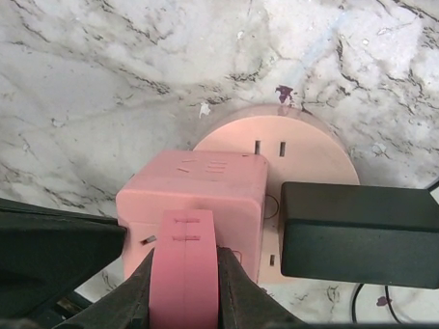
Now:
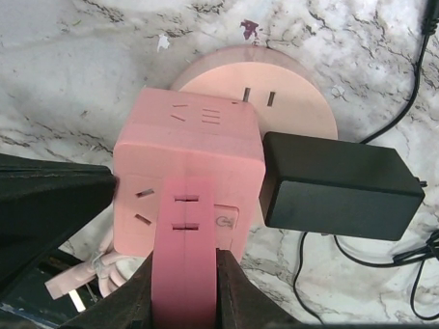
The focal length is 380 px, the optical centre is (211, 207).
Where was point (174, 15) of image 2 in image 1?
[214, 85]
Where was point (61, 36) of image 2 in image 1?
[116, 108]
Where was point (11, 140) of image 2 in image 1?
[68, 202]
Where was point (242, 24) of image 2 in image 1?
[277, 89]
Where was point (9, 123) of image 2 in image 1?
[68, 187]
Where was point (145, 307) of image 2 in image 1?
on the gripper
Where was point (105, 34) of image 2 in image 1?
[153, 105]
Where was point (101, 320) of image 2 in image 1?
on the gripper
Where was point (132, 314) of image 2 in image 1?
on the gripper
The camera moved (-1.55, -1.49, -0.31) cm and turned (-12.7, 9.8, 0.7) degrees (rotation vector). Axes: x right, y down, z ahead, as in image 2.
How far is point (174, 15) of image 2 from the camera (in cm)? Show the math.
Same point in image 1: (214, 85)
Lens distortion: small
With the camera's turn undone = (214, 85) rotated by (12.7, -9.8, -0.7) degrees = (143, -19)
Parallax in y = -19 − 15 = -34 px
Pixels from centre = -19 − 207 = -226 px
Depth = (focal length × move down − pixels from centre × move ahead) / parallax = (380 × (-1.49) − (-226) × (-0.31)) / (-34) = (-566.2 − 70.06) / (-34) = -636.26 / (-34) = 18.7 cm
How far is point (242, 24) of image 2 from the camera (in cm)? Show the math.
Same point in image 1: (277, 89)
Lens distortion: small
With the camera's turn undone = (277, 89) rotated by (12.7, -9.8, -0.7) degrees = (212, -10)
Parallax in y = -10 − 24 = -34 px
Pixels from centre = -10 − 207 = -217 px
Depth = (focal length × move down − pixels from centre × move ahead) / parallax = (380 × (-1.49) − (-217) × (-0.31)) / (-34) = (-566.2 − 67.27) / (-34) = -633.47 / (-34) = 18.6 cm
